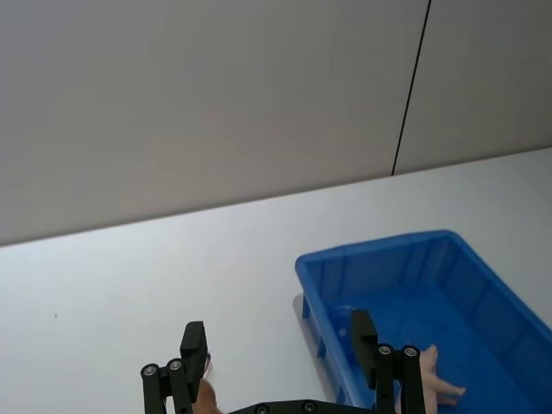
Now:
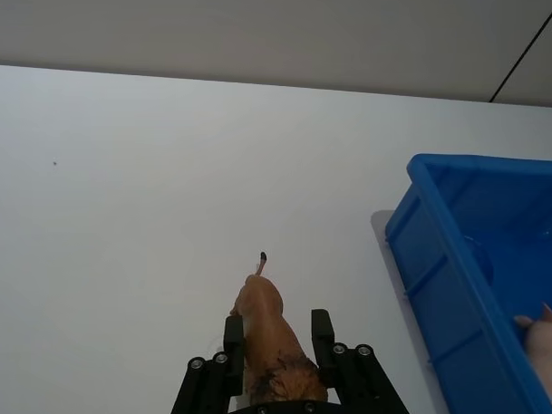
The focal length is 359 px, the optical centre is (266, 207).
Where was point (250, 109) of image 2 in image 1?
[197, 232]
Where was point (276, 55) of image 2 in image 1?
[211, 186]
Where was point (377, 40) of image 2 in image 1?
[284, 158]
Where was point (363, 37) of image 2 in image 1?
[273, 159]
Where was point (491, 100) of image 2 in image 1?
[394, 173]
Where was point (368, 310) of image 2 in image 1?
[291, 376]
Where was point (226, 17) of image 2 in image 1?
[167, 172]
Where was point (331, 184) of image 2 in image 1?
[261, 280]
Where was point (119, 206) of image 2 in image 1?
[103, 335]
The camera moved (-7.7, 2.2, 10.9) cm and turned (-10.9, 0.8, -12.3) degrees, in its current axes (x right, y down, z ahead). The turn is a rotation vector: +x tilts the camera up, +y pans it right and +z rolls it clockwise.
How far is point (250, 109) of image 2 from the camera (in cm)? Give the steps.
Same point in image 1: (197, 232)
Lens distortion: small
Without the rotation = (197, 232) rotated by (10.9, -0.8, 12.3) degrees = (195, 148)
Shift in x = 195 - 250 = -55 px
Pixels from centre = 195 - 266 = -71 px
Depth = (focal length × move right - pixels from centre × move ahead) / shift = (359 × (-7.7) - (-71) × 10.9) / (-55) = (-2764.3 - (-773.9)) / (-55) = -1990.4 / (-55) = 36.2 cm
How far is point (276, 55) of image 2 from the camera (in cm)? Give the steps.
Same point in image 1: (211, 186)
Lens distortion: small
Without the rotation = (211, 186) rotated by (10.9, -0.8, 12.3) degrees = (217, 104)
Shift in x = 217 - 276 = -59 px
Pixels from centre = 217 - 266 = -49 px
Depth = (focal length × move right - pixels from centre × move ahead) / shift = (359 × (-7.7) - (-49) × 10.9) / (-59) = (-2764.3 - (-534.1)) / (-59) = -2230.2 / (-59) = 37.8 cm
